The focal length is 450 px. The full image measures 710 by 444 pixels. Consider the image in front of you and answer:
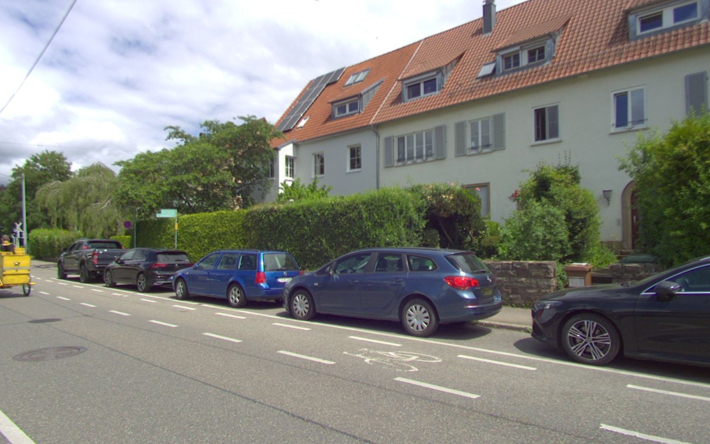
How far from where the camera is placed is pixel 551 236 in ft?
34.0

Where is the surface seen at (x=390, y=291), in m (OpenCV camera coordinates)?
(0.62, 1.18, 7.84)

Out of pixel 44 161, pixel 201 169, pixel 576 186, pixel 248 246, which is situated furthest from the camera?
pixel 44 161

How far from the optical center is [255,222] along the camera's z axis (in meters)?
16.8

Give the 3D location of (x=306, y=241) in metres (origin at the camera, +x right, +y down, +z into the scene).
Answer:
(-1.64, 0.63, 14.95)

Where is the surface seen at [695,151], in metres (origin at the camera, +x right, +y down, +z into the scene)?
(6.15, -1.24, 8.43)

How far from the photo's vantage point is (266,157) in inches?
936

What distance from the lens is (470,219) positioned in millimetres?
15555

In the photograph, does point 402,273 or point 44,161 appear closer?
point 402,273

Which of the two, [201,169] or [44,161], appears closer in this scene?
[201,169]

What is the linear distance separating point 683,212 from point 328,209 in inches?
355

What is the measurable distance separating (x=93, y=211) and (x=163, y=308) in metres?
21.0

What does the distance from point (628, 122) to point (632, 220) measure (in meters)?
4.62

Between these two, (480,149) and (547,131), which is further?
(547,131)

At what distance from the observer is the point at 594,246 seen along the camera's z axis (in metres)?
11.9

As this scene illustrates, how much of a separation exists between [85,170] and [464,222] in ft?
90.2

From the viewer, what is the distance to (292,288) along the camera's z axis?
30.4ft

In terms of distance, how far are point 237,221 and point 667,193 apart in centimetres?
1379

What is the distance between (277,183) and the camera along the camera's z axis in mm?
26661

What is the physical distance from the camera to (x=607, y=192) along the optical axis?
16.8 m

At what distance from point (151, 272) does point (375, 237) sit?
7.21 m

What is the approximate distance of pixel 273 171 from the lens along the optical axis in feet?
96.3

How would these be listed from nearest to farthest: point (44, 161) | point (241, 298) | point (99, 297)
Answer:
1. point (241, 298)
2. point (99, 297)
3. point (44, 161)
